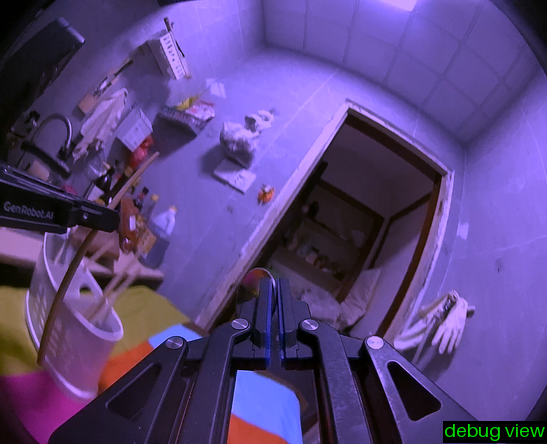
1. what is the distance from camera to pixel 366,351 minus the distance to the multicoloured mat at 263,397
approximately -27.4 cm
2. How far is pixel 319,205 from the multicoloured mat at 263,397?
approximately 200.6 cm
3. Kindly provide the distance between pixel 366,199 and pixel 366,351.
approximately 226.9 cm
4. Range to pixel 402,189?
approximately 162.3 cm
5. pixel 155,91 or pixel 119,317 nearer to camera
pixel 119,317
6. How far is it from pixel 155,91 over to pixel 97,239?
approximately 74.6 cm
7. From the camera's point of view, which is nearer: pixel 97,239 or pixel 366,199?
pixel 97,239
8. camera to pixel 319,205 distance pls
approximately 217.7 cm
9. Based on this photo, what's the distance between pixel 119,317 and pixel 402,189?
approximately 205.5 cm
